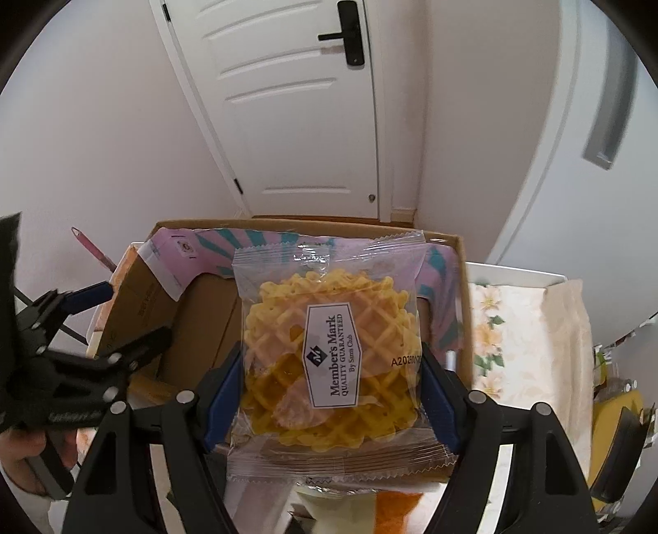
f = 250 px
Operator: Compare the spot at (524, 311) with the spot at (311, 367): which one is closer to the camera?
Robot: The spot at (311, 367).
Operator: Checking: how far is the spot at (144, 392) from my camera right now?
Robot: 144 millimeters.
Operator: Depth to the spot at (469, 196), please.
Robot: 337 millimeters.
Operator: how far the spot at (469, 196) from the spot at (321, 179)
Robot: 934 millimeters.
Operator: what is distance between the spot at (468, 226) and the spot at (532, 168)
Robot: 203 millimeters.
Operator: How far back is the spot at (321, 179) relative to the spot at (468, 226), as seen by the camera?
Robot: 814 millimeters.
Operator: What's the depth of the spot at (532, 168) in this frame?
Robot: 148 millimeters.
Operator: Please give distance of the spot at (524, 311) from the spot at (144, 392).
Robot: 380 millimeters.
